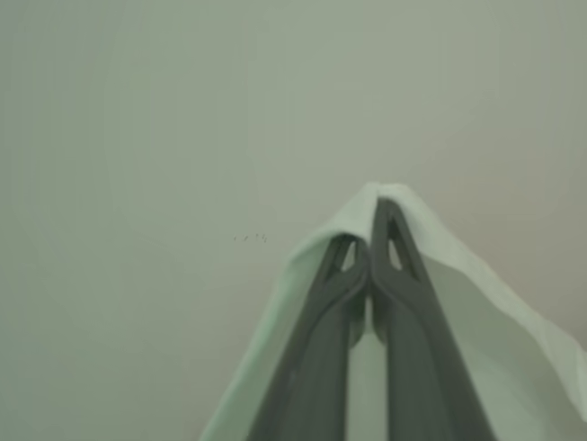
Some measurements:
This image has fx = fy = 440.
Operator: Quick one: depth of the point at <0, 102>?
Robot: 9.3 inches.
Operator: camera to the point at <191, 380> distance pls
Robot: 11.3 inches.
Operator: The point at <169, 358> is how far from the camera?
Robot: 11.1 inches.
Operator: Less than 4.4 inches between the lens and the point at <46, 106>? Reply YES or NO.
Robot: NO.
Operator: Would you say the point at <3, 358> sits under 7.2 inches away from the camera? Reply YES or NO.
Robot: NO.
Operator: How far is the point at <46, 106> away from the point at <191, 380>?
Robot: 6.8 inches.
Operator: I need to know if the point at <123, 222> is closer than 6 inches to the camera. Reply YES or NO.
Robot: NO.
Operator: I need to know: is the point at <341, 178> over 6 inches from the camera? Reply YES or NO.
Robot: YES.
